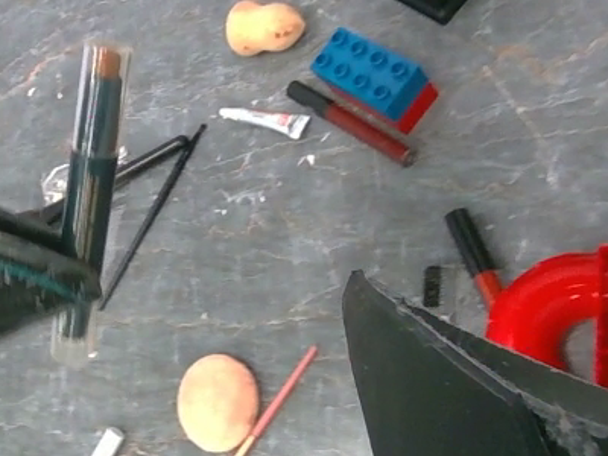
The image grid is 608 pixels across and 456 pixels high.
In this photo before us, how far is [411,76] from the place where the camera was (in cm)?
38.6

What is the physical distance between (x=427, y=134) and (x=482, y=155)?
35mm

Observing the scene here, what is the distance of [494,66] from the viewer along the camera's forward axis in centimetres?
40.8

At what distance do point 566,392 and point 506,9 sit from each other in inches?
14.44

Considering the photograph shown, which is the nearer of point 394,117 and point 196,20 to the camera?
point 394,117

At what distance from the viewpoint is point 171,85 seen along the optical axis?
52.6cm

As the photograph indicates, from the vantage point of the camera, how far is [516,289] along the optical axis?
0.351 meters

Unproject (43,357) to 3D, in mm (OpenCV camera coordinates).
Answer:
(-212, 107, 509)

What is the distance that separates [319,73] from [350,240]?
10.5 cm

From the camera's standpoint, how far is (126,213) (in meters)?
0.508

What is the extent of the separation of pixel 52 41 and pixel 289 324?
0.399m

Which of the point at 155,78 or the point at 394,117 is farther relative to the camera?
the point at 155,78

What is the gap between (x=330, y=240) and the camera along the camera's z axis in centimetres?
42.4

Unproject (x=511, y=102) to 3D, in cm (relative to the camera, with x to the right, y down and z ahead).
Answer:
(11.3, -7.1, 39.7)

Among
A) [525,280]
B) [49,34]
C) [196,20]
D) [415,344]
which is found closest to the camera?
[415,344]

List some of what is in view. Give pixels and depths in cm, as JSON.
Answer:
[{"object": "round peach puff", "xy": [216, 403], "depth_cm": 41.4}, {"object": "small white tube", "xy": [263, 123], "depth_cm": 46.2}, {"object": "thin pink pencil", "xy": [269, 415], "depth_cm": 40.5}, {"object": "dark red lip tube", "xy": [351, 123], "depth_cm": 42.6}, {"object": "blue brick", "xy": [368, 75], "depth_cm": 39.8}]

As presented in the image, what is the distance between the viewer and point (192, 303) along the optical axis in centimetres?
45.8

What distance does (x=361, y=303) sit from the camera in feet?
0.462
